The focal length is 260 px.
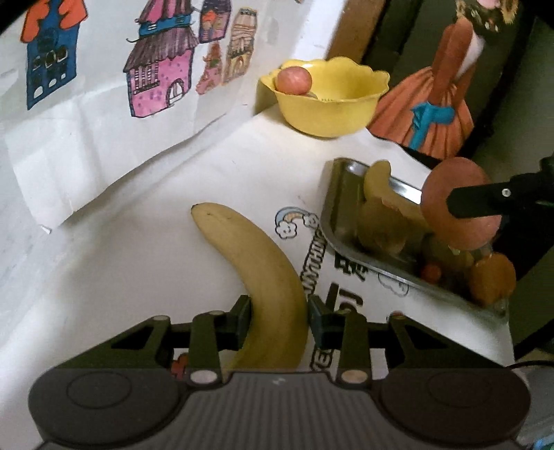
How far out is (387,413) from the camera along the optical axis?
0.041 meters

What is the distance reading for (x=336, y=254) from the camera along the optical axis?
0.697ft

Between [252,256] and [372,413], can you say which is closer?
[372,413]

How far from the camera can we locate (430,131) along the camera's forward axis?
2.793ft

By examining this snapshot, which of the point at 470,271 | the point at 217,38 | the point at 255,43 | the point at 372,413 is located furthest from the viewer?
the point at 255,43

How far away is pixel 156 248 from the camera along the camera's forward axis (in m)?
0.161

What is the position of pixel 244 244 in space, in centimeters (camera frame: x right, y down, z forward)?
(-2.2, 0.1, 16.1)

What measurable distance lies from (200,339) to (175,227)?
117mm

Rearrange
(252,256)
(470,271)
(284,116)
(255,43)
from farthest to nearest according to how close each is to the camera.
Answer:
(284,116) → (255,43) → (470,271) → (252,256)

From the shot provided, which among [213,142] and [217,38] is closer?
[217,38]

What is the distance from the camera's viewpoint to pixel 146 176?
0.203m

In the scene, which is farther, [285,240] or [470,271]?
[470,271]

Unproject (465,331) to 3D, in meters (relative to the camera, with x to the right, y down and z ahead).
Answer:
(0.182, 0.087, 0.192)

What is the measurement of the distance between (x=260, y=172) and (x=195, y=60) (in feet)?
0.452

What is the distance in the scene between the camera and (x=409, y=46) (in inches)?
22.41

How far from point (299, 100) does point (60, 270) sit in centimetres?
35.7

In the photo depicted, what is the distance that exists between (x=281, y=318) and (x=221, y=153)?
20.4 cm

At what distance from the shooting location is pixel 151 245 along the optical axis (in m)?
0.161

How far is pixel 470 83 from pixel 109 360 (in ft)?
4.108

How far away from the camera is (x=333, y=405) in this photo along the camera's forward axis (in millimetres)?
47

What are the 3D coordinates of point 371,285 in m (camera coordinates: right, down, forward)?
(0.075, 0.035, 0.199)

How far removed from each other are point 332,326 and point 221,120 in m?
0.306

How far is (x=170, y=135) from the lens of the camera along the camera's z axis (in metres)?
0.217
